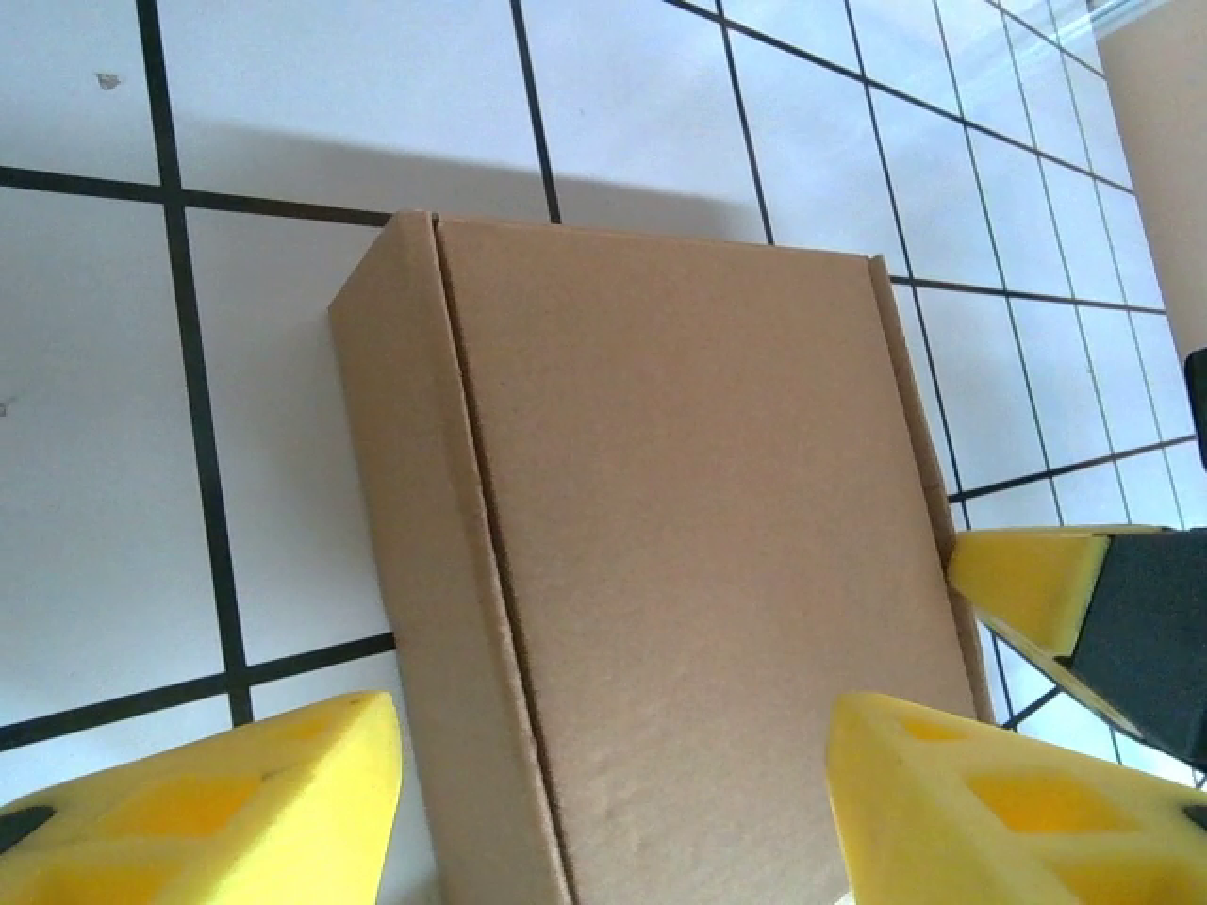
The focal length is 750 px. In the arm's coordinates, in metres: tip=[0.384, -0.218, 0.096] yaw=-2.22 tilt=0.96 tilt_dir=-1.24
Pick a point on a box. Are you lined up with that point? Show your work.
Box: at (661, 517)
Spot straight below the gripper: (358, 704)
Offset right in the image ≈ 0.042 m
Offset up in the image ≈ 0.038 m
Image right, in the arm's axes = (cos(yaw), sin(yaw)) = (cos(-2.22), sin(-2.22)) = (-0.605, -0.797)
Image up, in the arm's axes = (-sin(yaw), cos(yaw)) = (0.797, -0.605)
Move = offset right * image right + offset up * image up = 0.042 * (-0.605, -0.797) + 0.038 * (0.797, -0.605) = (0.005, -0.056) m
Goal = tip + move = (0.384, -0.218) + (0.005, -0.056) = (0.389, -0.274) m
Distance to move = sqrt(0.005^2 + (-0.056)^2) = 0.056 m
Lined up (within 0.02 m)? 0.056 >= 0.02, so no
